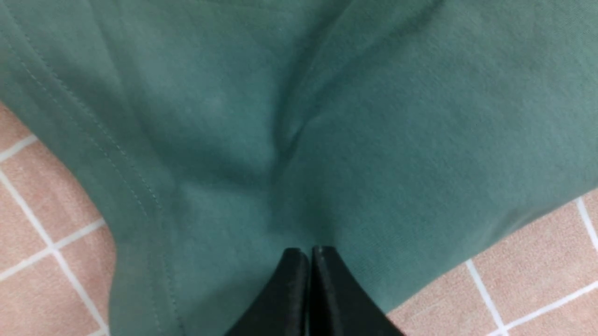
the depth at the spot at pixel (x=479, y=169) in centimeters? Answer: 14.9 cm
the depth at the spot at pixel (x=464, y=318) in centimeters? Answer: 17.3 cm
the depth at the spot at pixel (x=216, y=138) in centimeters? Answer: 15.6 cm
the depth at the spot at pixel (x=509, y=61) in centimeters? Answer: 14.5 cm
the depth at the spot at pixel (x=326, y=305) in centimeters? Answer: 8.6 cm
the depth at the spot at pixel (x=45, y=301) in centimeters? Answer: 17.3 cm
